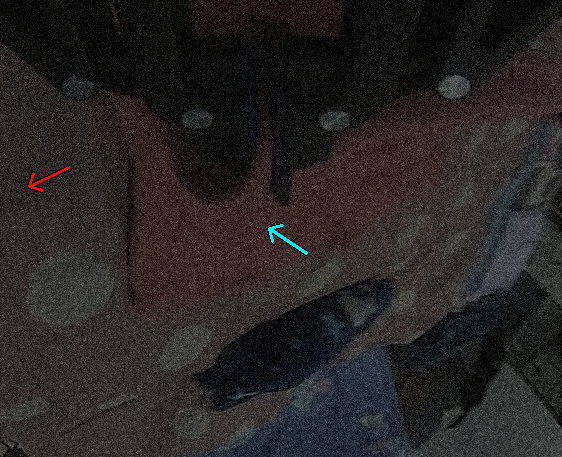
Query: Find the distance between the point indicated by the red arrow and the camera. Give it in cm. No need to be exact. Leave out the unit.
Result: 19
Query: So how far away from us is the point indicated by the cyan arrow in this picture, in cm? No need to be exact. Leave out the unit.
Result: 36
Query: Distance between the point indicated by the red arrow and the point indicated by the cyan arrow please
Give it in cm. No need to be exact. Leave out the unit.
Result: 22
